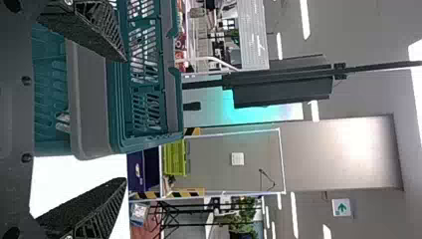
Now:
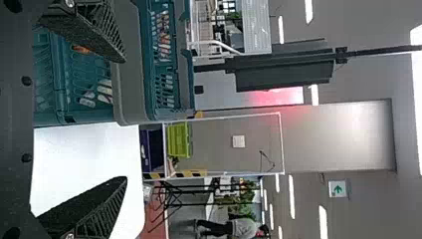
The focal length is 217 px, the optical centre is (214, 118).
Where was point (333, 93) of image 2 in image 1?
[334, 108]
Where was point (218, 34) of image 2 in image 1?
[217, 50]
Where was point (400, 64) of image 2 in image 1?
[400, 79]
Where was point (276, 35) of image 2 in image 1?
[274, 51]
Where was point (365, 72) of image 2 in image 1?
[365, 87]
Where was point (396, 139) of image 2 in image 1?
[401, 156]
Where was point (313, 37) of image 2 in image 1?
[311, 53]
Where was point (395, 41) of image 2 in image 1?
[393, 56]
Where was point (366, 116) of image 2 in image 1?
[368, 132]
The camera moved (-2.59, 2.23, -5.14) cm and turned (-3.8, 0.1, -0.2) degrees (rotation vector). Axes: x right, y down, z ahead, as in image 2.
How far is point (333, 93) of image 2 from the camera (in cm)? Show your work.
Same point in image 1: (334, 108)
Lens distortion: small
Corrected for the turn = (334, 108) rotated by (3.8, -0.1, 0.2) degrees = (334, 94)
Disparity in x = 334 - 333 = 1 px, too small to triangulate
Estimated depth ≈ 330.4 cm
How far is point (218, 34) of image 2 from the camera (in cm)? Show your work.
Same point in image 1: (217, 50)
Lens distortion: small
Corrected for the turn = (217, 50) rotated by (3.8, -0.1, 0.2) degrees = (217, 34)
Disparity in x = 217 - 218 = -1 px, too small to triangulate
Estimated depth ≈ 885.5 cm
